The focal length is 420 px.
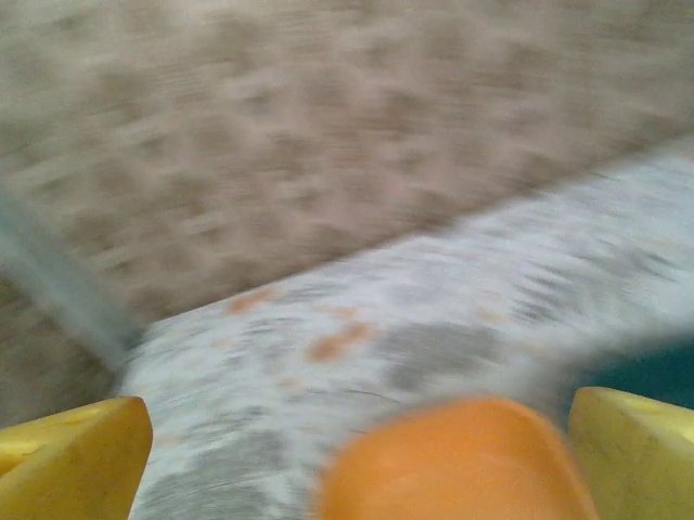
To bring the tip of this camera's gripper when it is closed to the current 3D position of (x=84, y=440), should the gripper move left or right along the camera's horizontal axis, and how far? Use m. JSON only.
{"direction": "left", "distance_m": 0.049}

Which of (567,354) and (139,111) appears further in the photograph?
(139,111)

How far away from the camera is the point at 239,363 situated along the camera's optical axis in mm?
498

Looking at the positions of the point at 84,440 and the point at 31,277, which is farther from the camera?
the point at 31,277

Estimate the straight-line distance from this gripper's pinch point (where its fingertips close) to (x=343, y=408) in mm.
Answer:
323

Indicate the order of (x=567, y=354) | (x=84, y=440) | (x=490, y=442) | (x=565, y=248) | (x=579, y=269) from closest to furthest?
(x=84, y=440)
(x=490, y=442)
(x=567, y=354)
(x=579, y=269)
(x=565, y=248)

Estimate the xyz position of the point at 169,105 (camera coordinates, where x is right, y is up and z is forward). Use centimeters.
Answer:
(-20.4, 17.5, 47.4)

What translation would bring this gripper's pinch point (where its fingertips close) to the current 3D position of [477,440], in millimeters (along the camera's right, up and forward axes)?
(96, -105, 231)

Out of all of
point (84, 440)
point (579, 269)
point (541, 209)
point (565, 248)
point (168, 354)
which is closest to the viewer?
point (84, 440)

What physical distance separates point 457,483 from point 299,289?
32.2 cm

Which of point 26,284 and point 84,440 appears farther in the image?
point 26,284

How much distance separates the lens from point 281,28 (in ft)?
1.437

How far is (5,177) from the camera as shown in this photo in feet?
1.663

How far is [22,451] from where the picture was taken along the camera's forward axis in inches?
2.83

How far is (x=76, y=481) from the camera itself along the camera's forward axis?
0.072 m

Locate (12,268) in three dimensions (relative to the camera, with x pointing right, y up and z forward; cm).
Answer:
(-42.9, -0.9, 52.9)

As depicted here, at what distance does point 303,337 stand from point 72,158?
13.74 inches

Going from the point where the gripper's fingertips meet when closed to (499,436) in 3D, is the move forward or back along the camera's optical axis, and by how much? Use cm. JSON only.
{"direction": "forward", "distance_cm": 22.3}

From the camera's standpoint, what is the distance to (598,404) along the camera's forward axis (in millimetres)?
84

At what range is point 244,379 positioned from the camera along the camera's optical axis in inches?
18.66

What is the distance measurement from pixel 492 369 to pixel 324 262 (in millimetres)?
302

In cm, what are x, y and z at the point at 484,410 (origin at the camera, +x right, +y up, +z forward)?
(10.3, -11.6, 32.5)

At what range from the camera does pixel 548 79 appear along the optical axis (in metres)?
0.484

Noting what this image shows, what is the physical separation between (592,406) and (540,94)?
0.498 metres

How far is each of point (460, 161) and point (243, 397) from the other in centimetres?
38.2

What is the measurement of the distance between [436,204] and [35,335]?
0.548m

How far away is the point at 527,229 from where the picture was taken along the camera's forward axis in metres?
0.503
